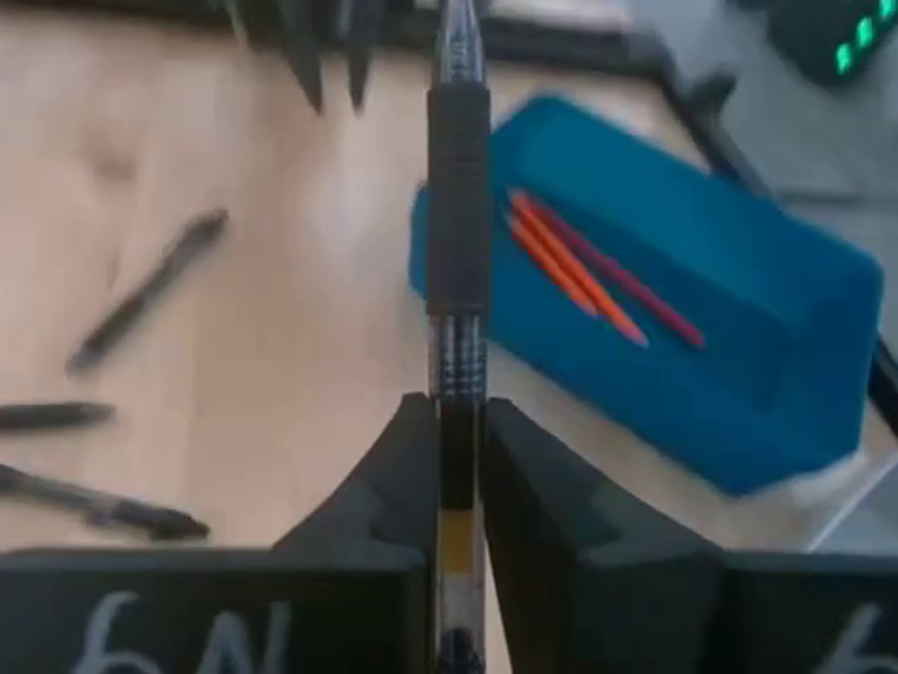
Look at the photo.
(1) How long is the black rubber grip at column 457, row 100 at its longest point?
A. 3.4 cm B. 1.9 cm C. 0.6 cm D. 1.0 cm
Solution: A.
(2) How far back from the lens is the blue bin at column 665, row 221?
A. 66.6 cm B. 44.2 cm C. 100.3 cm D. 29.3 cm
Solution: B.
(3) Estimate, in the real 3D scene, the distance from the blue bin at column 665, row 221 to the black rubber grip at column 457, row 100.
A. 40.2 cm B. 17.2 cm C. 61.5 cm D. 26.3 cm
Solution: A.
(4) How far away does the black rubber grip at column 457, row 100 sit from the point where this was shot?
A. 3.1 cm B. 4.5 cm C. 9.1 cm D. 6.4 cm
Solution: C.
